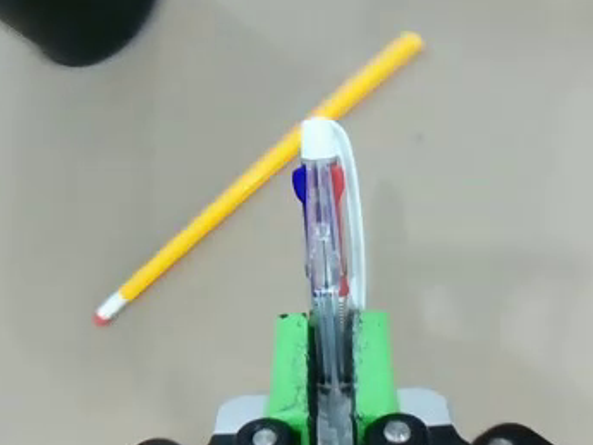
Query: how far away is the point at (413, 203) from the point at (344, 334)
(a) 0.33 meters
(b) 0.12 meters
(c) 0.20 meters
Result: b
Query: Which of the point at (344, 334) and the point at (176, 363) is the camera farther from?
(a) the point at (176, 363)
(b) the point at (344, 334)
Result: a
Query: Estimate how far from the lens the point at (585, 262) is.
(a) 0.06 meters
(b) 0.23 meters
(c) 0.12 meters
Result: b
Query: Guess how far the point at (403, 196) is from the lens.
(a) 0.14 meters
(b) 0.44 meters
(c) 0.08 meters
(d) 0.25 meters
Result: d
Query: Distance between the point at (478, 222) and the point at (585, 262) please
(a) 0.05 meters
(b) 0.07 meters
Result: a
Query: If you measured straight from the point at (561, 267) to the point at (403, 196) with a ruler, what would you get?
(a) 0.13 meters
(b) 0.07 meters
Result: b
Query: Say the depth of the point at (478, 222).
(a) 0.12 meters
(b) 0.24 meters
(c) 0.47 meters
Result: b
